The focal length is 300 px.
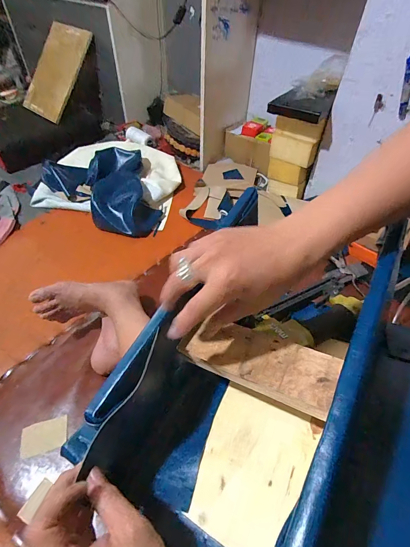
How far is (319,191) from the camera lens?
1.019m

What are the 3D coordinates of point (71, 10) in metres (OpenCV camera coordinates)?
(-0.540, -1.059, 1.196)

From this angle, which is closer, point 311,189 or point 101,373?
point 101,373

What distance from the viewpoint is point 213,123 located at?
4.014 feet

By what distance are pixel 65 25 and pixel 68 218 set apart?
2.749ft

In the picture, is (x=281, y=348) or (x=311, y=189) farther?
(x=311, y=189)

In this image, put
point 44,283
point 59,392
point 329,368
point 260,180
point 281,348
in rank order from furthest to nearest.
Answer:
point 260,180 → point 44,283 → point 59,392 → point 281,348 → point 329,368

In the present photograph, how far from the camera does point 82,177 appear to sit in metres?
1.075

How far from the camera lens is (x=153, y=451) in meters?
0.356

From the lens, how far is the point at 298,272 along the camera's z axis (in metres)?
0.271

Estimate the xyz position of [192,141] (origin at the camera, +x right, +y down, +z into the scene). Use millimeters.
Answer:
(-52, -558, 1251)

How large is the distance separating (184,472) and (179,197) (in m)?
0.922

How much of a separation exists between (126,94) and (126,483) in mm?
1638

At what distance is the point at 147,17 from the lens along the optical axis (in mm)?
1080

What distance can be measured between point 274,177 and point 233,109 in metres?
0.362

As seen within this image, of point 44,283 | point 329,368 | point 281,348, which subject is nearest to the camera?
point 329,368

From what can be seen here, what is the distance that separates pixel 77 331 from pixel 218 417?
48.2 centimetres

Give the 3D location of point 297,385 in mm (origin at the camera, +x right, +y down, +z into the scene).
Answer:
(95, 115, 305)

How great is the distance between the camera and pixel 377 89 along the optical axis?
77.6 cm

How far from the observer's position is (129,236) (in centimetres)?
95.9

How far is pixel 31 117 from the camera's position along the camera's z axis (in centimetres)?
131.8

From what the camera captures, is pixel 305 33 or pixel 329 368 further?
pixel 305 33

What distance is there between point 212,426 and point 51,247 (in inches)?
31.41
